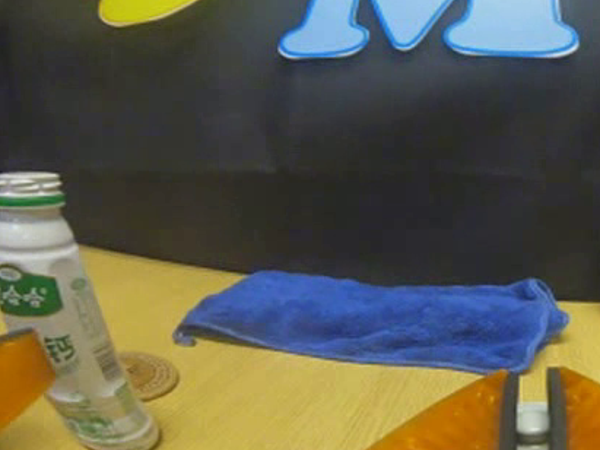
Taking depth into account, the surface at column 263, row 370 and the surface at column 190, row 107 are 43 centimeters apart.
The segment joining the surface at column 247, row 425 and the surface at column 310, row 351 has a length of 12 centimeters.
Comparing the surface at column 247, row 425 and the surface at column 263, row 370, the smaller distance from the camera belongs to the surface at column 247, row 425.
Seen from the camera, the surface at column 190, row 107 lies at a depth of 64 centimeters.
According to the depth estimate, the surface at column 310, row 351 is 40 centimeters from the camera.
